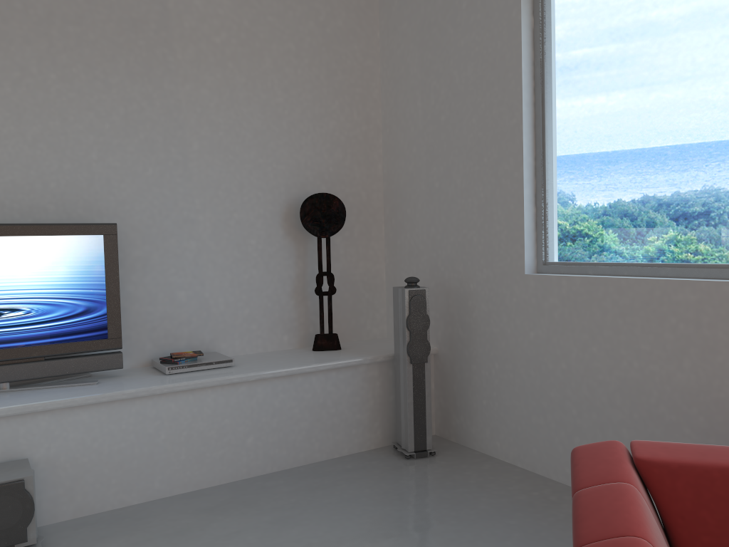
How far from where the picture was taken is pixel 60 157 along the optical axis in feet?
12.5

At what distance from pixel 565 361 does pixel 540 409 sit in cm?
37

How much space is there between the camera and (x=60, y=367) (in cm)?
360

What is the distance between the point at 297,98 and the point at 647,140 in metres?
2.46

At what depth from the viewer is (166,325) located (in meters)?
4.15

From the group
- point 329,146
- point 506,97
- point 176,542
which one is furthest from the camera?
point 329,146

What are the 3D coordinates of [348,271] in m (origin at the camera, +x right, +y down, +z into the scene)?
(-0.12, -0.01, 4.89)

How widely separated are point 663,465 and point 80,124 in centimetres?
359

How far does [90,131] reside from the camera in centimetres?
388

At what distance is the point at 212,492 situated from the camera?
364cm

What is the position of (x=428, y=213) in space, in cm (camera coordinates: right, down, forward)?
(46, -44, 457)

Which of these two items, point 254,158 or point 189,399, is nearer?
point 189,399

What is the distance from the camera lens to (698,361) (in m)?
2.93

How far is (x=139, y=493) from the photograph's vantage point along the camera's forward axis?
351cm

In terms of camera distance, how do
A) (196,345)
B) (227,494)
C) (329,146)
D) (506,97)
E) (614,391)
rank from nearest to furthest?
(614,391)
(227,494)
(506,97)
(196,345)
(329,146)

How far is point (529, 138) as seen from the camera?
380 centimetres

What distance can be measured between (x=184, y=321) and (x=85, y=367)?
0.72 m

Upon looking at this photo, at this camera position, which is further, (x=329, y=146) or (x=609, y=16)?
(x=329, y=146)

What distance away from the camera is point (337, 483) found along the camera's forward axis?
373 centimetres

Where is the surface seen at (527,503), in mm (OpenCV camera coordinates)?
(871, 1228, 3368)

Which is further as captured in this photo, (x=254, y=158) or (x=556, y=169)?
(x=254, y=158)

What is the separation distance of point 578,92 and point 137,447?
10.4ft

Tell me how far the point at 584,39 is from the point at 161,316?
3069 millimetres
